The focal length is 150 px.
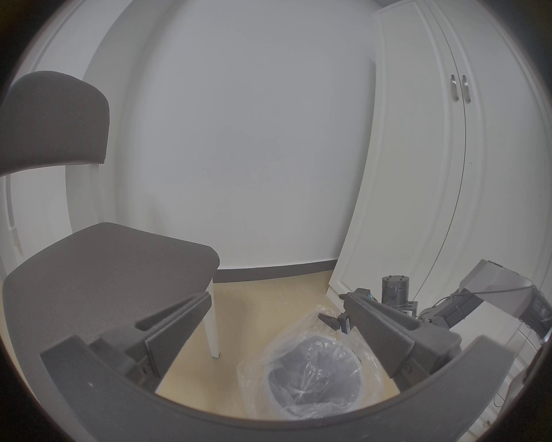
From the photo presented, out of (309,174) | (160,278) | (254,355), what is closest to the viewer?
(160,278)

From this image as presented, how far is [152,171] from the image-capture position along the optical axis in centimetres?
47.3

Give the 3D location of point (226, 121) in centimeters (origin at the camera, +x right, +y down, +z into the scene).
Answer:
(-20.2, -40.5, 51.7)

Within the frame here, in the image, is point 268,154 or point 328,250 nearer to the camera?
point 268,154

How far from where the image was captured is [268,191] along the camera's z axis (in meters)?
0.684

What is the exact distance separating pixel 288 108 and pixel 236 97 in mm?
239

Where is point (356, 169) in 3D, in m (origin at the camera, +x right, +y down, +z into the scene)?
(0.500, -0.323, 0.834)

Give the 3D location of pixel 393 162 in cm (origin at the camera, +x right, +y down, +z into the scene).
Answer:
(45.2, -22.7, 45.7)

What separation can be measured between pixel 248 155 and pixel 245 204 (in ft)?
0.706

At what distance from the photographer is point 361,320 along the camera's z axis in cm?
6.6

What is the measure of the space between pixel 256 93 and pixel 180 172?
18.31 inches

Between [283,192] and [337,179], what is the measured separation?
0.352 m

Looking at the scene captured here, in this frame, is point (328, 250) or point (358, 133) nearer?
point (358, 133)

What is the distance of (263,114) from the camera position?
55.5cm

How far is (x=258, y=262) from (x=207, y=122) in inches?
28.16

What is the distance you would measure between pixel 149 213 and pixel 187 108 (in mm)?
459

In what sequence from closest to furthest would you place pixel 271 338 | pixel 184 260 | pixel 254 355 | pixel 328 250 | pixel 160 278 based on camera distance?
1. pixel 160 278
2. pixel 184 260
3. pixel 254 355
4. pixel 271 338
5. pixel 328 250

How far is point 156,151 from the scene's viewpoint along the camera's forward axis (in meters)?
0.454

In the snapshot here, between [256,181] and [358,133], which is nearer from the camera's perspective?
[256,181]

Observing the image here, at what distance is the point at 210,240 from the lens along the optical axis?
66.2 cm

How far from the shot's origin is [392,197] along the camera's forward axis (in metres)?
0.470

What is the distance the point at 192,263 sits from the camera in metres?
0.220

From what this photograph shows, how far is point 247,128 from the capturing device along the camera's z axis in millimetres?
555
